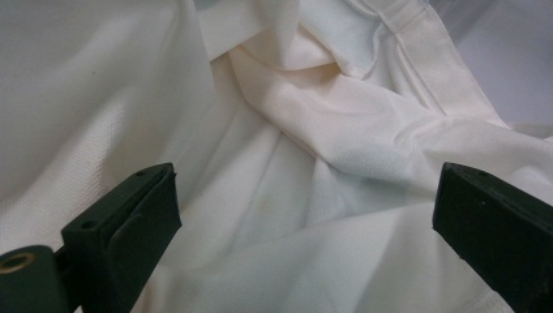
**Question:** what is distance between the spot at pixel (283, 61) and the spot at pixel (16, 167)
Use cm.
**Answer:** About 14.3 cm

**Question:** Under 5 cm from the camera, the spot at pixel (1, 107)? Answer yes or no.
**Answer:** No

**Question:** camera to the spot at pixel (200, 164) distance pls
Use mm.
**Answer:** About 182 mm

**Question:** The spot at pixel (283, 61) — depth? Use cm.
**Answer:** About 18.3 cm

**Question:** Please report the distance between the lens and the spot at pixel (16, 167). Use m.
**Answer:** About 0.095 m

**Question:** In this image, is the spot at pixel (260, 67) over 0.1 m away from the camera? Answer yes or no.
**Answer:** Yes

